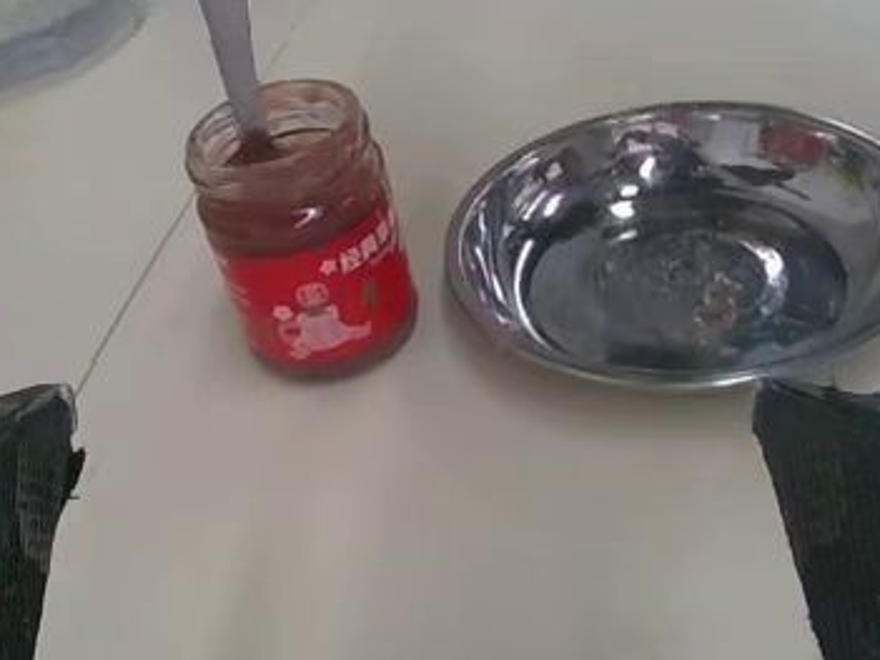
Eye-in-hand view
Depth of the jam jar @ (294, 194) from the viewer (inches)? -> 11.0 inches
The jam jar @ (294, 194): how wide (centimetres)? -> 5.5 centimetres
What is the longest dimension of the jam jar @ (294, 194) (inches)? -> 3.5 inches
